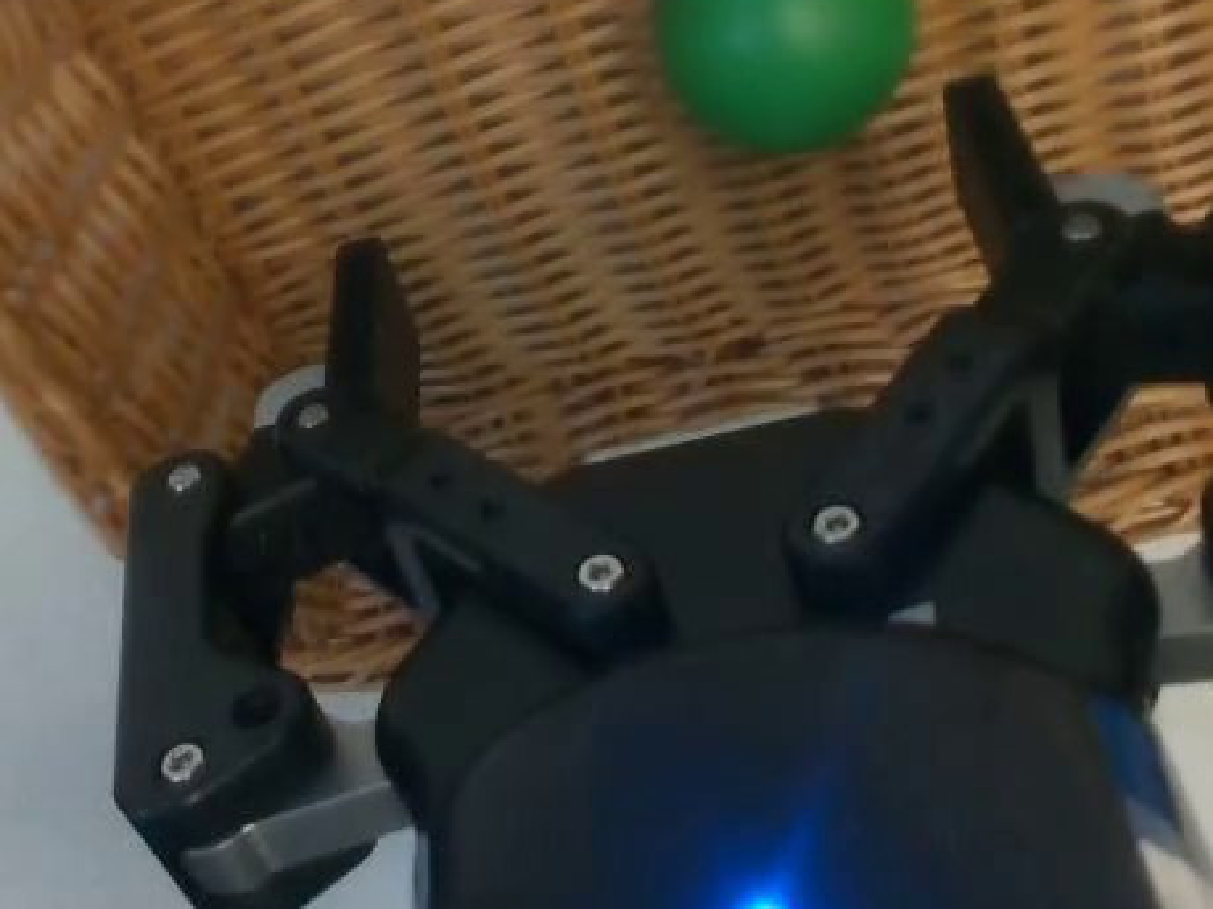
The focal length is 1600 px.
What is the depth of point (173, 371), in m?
0.325
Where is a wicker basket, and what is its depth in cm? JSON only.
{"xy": [204, 17], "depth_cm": 30.0}
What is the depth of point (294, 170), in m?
0.319
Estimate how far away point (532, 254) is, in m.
0.329
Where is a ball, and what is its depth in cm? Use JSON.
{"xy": [786, 9], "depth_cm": 26.0}
